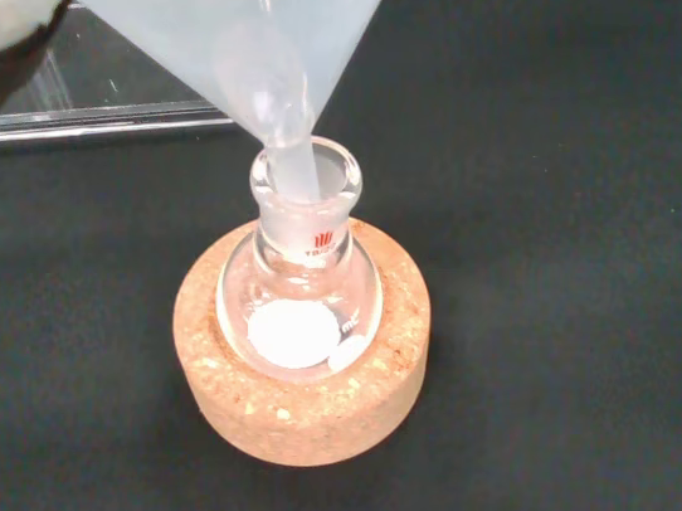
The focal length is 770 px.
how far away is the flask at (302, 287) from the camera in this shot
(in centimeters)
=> ~21.2 centimeters.
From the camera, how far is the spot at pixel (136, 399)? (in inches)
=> ~9.8 inches.
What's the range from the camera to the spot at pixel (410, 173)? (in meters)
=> ~0.309 meters.
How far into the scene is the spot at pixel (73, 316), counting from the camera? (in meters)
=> ~0.270 meters.
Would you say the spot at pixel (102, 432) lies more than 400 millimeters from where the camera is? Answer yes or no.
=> No.
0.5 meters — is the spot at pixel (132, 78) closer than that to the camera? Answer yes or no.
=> Yes.
